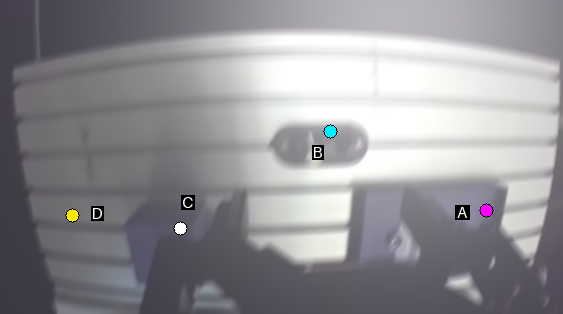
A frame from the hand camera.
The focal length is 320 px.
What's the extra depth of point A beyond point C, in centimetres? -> 6.9 centimetres
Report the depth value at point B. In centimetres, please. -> 33.9 centimetres
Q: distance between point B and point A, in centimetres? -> 25.5 centimetres
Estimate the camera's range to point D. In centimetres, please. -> 36.9 centimetres
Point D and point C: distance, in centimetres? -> 19.3 centimetres
